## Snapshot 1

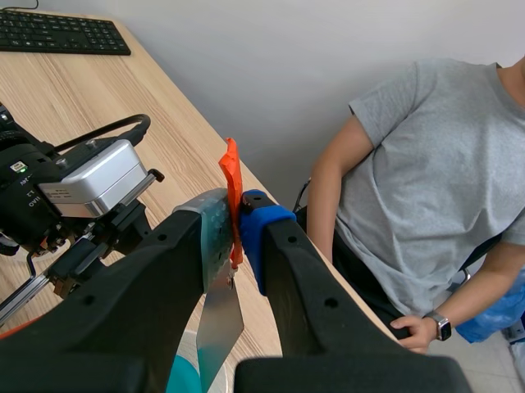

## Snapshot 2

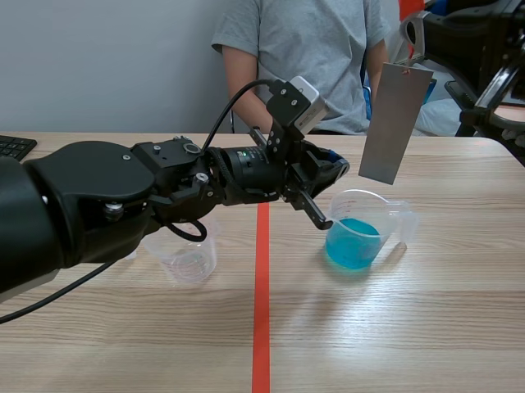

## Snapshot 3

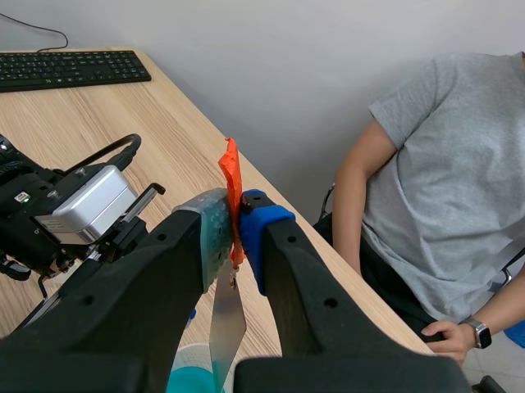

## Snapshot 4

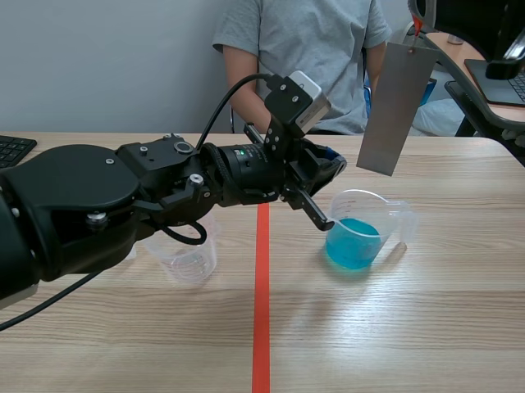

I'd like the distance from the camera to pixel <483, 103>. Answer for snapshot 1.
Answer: 68.5 centimetres
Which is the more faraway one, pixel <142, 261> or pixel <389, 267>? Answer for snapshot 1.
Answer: pixel <389, 267>
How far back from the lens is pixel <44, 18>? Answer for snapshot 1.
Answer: 64.7 centimetres
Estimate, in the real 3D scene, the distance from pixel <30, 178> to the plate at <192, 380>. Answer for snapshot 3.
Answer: 25.7 centimetres
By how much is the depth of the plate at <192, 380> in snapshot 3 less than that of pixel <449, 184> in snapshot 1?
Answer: 37.6 centimetres
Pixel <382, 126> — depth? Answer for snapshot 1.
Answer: 77.9 centimetres
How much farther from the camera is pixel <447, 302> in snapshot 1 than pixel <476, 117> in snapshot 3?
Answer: 13.5 centimetres
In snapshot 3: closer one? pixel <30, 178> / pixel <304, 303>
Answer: pixel <304, 303>
